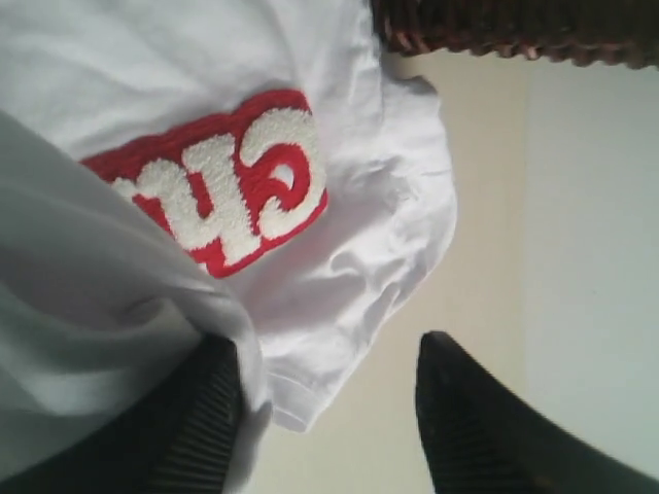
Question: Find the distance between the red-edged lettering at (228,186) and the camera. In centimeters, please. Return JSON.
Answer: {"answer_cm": 25.1}

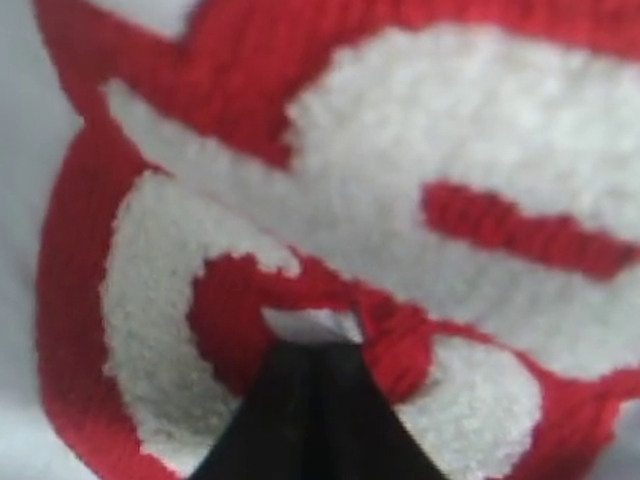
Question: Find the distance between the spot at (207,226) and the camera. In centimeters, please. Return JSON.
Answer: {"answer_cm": 10.0}

